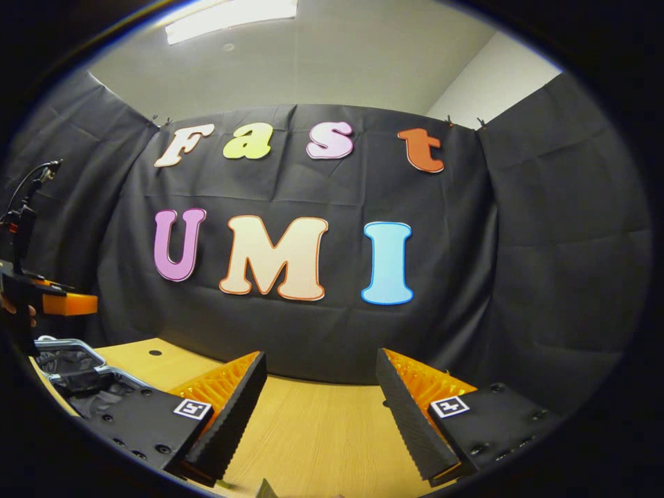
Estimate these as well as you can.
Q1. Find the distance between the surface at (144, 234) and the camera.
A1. 70.3 cm.

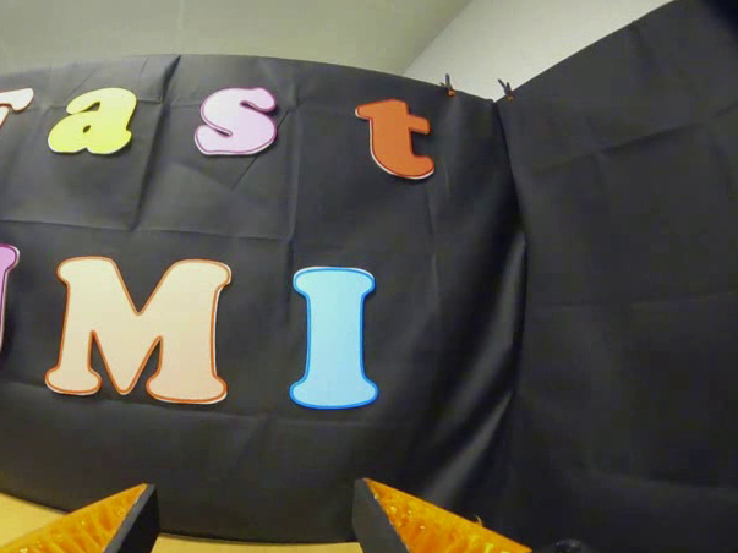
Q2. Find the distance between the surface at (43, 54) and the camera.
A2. 150.0 cm.

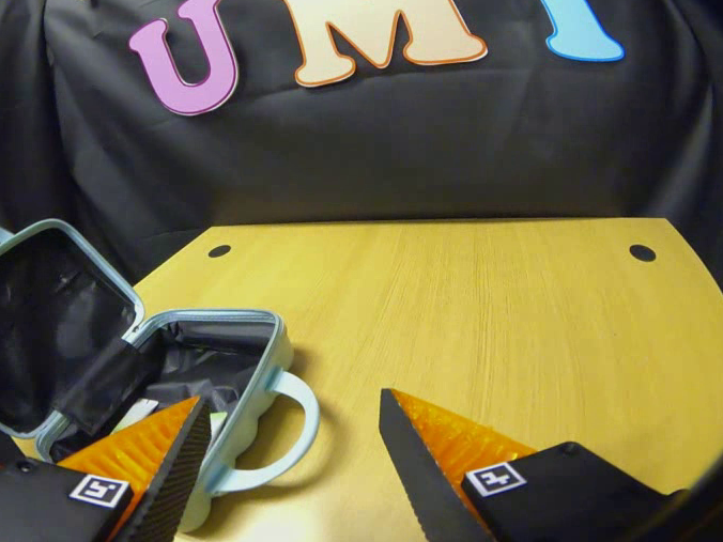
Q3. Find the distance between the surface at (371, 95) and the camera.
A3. 57.6 cm.

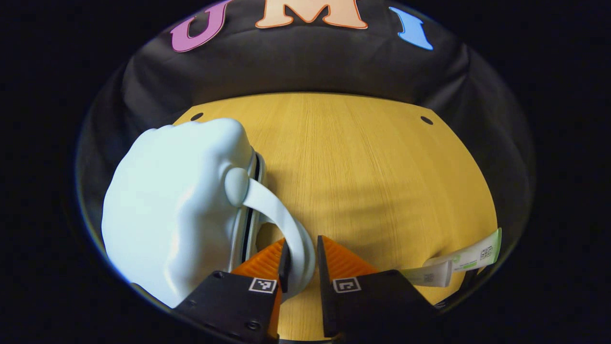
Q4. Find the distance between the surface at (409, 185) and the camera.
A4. 25.2 cm.

